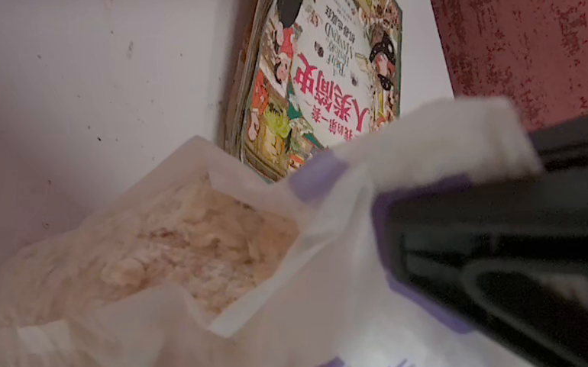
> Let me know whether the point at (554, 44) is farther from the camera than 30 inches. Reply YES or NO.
NO
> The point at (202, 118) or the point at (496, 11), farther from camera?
The point at (496, 11) is further.
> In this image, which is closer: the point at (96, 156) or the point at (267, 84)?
The point at (96, 156) is closer.
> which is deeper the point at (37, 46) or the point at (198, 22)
The point at (198, 22).
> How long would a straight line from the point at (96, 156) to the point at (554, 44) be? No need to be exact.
20 inches or so.
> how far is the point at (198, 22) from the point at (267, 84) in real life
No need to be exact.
It's about 2 inches.
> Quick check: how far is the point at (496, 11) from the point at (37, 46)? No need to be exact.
I'd say 20 inches.
